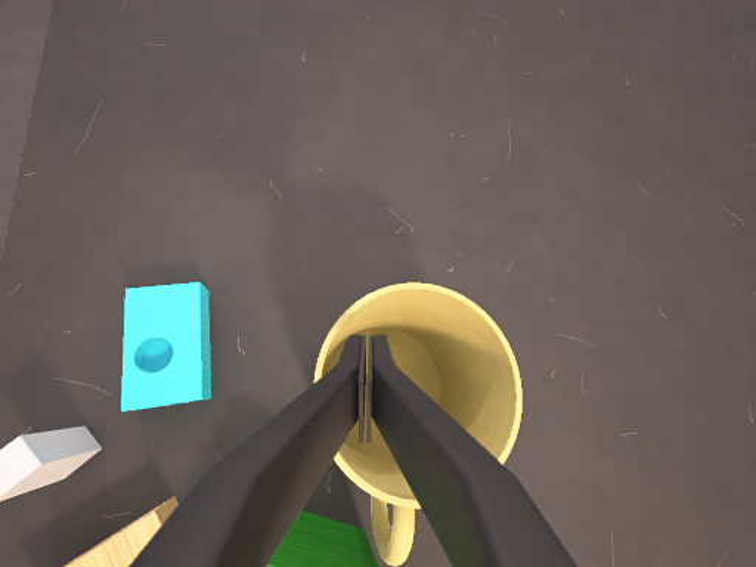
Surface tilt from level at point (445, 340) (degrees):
89
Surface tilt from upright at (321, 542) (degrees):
0
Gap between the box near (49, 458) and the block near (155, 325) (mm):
27
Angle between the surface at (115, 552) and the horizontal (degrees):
0
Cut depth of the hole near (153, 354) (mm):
14
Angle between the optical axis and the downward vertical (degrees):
20
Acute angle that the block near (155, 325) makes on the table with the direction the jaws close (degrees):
81
